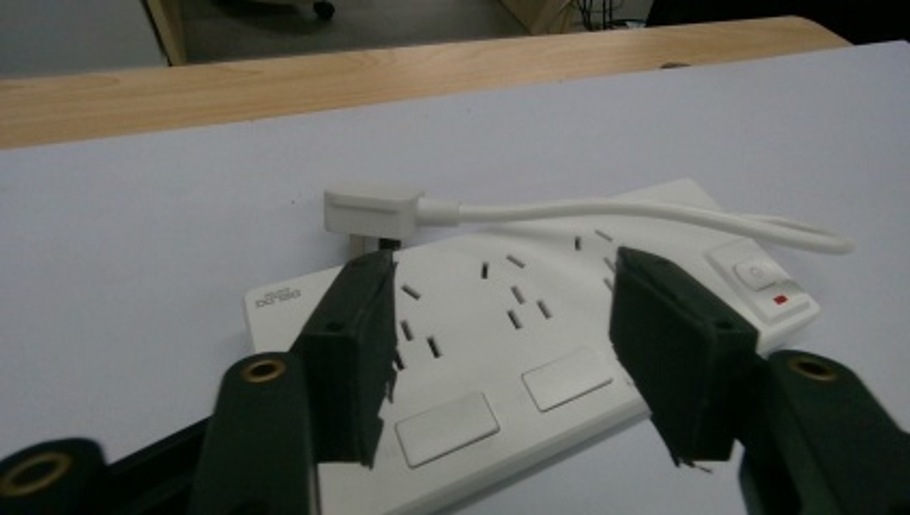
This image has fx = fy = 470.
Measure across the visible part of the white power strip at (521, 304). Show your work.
Actual size ≈ 8.6 cm
Edge pixels: (487, 229), (583, 438)
Apparent size = √((583 − 487)² + (438 − 229)²) = 230 px
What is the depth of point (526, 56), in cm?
37.4
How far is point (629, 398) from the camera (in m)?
0.15
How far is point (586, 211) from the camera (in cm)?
18.0
